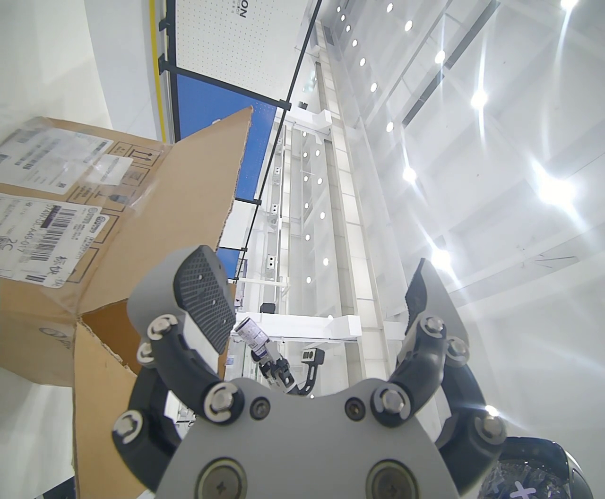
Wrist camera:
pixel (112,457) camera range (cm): 15.1
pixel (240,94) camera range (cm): 208.9
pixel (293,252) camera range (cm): 758.8
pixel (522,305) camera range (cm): 310.8
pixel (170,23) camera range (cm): 158.5
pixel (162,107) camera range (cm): 206.0
